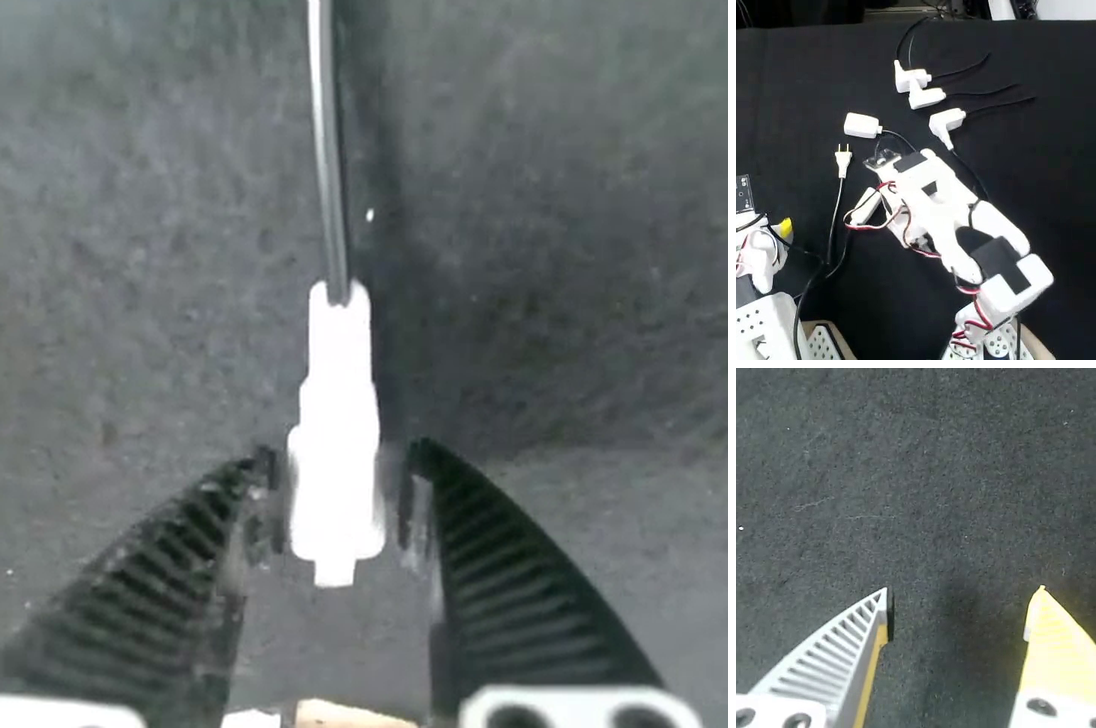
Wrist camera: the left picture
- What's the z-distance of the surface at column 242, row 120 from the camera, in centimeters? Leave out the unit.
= 9.2
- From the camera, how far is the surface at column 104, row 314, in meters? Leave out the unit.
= 0.113
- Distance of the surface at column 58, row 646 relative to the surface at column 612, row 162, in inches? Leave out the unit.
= 3.4
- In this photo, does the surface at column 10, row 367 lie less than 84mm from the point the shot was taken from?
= No
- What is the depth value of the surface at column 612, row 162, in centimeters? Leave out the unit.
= 9.3
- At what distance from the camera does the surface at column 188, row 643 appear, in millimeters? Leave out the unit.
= 88
